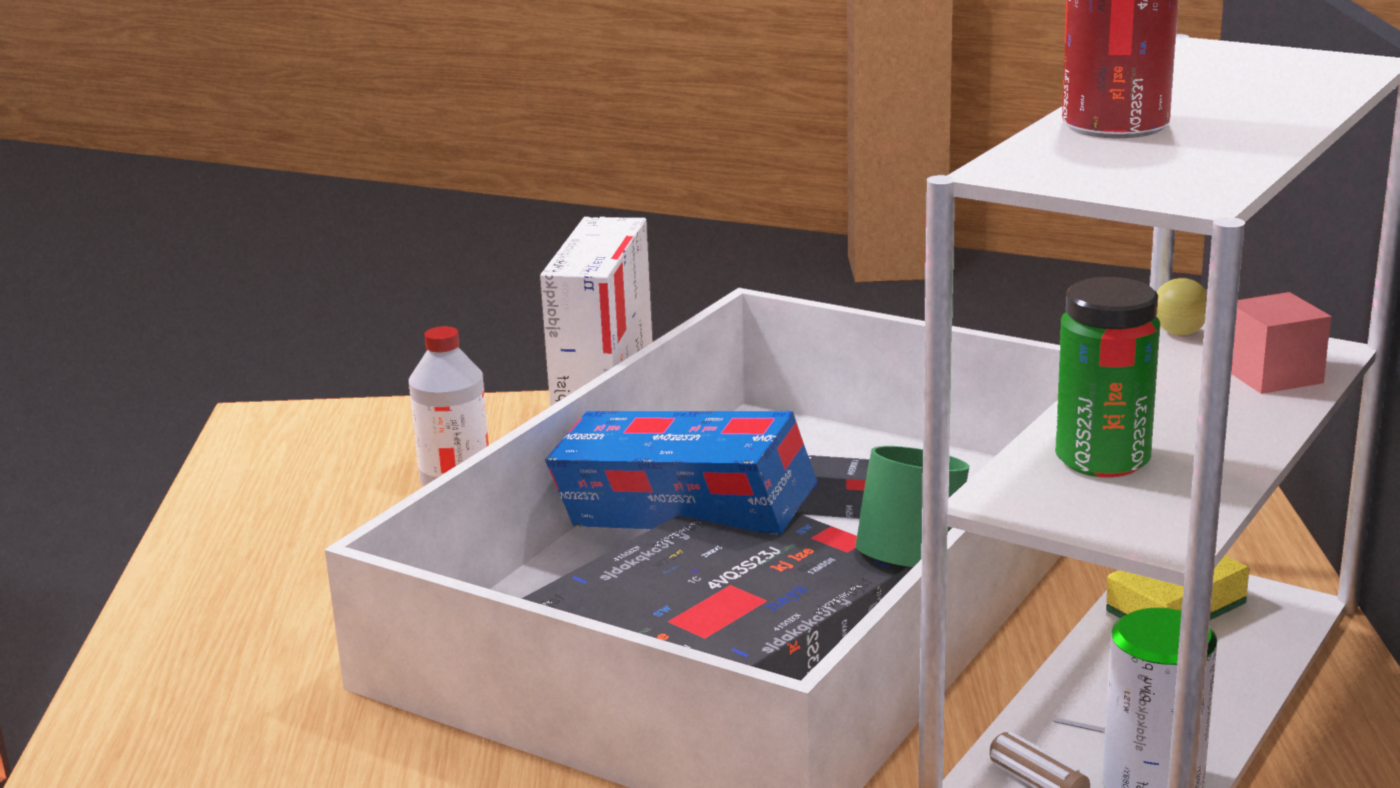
- sensor-to-hex key @ (1079, 724) distance: 1.29 meters.
- the bottle @ (446, 406)-the block @ (1280, 343) closer to camera: The block.
- nearer of the point at (734, 476) and the can @ (1148, 700): The can @ (1148, 700).
